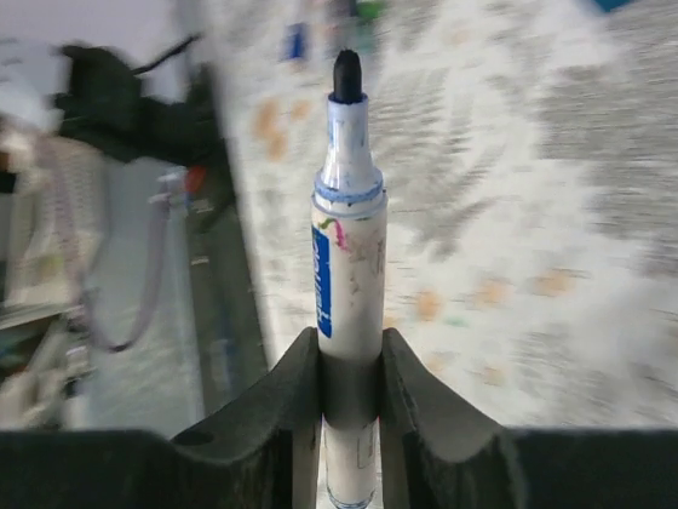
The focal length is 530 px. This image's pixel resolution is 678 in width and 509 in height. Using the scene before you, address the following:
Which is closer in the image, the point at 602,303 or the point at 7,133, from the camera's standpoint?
the point at 602,303

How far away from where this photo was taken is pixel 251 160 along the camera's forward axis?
489mm

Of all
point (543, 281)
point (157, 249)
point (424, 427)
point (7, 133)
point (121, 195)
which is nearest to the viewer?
point (424, 427)

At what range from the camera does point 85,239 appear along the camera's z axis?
0.82 m

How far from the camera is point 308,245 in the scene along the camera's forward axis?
397 mm

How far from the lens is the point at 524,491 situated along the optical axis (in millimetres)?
31

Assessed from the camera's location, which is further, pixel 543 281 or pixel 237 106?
pixel 237 106

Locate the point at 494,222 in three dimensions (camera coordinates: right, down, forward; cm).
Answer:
(8.1, -1.7, 27.1)

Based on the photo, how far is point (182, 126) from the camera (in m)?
0.53

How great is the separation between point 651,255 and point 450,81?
6.19 inches

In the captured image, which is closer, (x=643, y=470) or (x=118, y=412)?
(x=643, y=470)

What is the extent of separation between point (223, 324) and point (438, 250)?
0.25 meters

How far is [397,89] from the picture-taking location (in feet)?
1.14

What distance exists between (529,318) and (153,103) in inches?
16.50

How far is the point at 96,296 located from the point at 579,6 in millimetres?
758

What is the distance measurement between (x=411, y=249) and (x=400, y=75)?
0.392 feet

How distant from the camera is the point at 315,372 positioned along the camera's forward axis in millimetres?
115

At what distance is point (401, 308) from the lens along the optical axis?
31.2 centimetres

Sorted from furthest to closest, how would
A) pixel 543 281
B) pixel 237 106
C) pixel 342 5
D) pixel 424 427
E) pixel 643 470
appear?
pixel 237 106, pixel 342 5, pixel 543 281, pixel 424 427, pixel 643 470

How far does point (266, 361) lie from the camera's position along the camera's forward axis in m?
0.41

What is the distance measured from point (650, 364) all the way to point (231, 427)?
0.19 m

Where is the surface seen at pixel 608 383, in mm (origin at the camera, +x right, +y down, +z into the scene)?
(113, 54, 213)

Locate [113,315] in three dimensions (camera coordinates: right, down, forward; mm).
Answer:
(-312, 85, 728)
